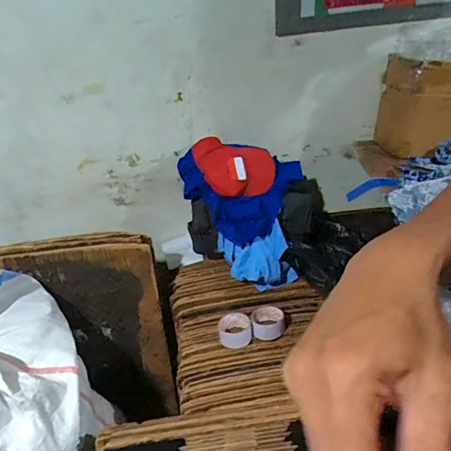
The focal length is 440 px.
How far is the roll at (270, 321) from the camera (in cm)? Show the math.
Edge pixels: (267, 305), (268, 341)
Actual size ≈ 9.4 cm
Apparent size = √((268 - 267)² + (341 - 305)²) = 36 px
Distance from the camera = focal length · actual size / apparent size = 440 · 9.4 / 36 = 114.9 cm
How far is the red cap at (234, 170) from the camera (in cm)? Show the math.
Edge pixels: (192, 154), (276, 174)
Actual size ≈ 25.4 cm
Apparent size = √((276 - 192)² + (174 - 154)²) = 86 px
Distance from the camera = focal length · actual size / apparent size = 440 · 25.4 / 86 = 130.0 cm
